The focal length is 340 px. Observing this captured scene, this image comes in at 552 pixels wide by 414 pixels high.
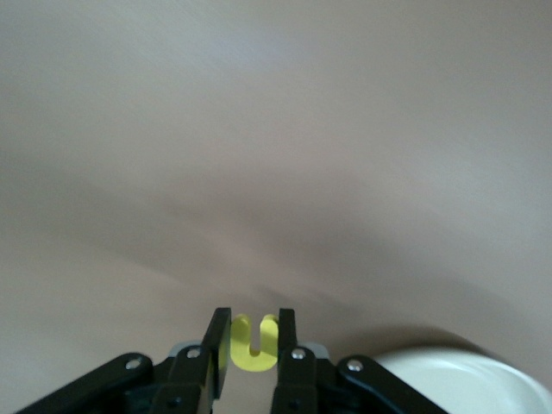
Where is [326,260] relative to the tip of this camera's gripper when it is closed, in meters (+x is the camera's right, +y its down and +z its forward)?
(0.043, -0.025, 0.059)

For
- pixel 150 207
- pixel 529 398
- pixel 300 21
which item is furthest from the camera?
pixel 529 398

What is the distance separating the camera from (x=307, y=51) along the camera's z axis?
19.0 cm

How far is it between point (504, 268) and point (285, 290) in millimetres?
152

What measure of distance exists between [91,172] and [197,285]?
0.098m

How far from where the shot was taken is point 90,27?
0.183 metres

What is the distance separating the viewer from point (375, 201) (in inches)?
8.41

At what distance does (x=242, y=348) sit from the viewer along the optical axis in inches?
6.29

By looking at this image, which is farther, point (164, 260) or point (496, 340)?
point (496, 340)

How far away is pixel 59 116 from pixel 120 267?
0.328 ft

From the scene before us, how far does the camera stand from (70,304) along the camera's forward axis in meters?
0.225

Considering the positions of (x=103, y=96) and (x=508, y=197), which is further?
(x=508, y=197)

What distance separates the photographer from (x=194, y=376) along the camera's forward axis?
10.5 cm

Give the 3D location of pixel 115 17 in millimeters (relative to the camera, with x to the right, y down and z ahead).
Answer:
(-90, -105, 182)

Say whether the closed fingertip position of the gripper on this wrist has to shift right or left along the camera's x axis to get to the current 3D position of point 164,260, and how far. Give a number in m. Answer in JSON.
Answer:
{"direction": "left", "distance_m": 0.064}

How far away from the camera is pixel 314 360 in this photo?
0.114 metres

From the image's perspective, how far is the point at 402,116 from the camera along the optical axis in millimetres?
201

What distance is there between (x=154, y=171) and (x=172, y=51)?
0.070m

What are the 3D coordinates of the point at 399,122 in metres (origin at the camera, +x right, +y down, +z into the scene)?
(0.074, -0.052, 0.201)

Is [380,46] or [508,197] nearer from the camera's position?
[380,46]

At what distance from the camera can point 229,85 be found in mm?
193

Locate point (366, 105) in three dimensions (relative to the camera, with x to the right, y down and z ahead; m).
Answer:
(0.052, -0.061, 0.198)

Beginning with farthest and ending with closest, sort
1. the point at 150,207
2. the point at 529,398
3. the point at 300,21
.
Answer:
the point at 529,398 > the point at 150,207 > the point at 300,21

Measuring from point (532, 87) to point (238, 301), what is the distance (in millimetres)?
228

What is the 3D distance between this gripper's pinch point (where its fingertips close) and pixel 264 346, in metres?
0.010

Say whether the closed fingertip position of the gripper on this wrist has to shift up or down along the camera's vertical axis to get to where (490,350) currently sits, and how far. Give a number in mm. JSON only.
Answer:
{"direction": "down", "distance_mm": 46}

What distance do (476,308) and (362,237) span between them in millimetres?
101
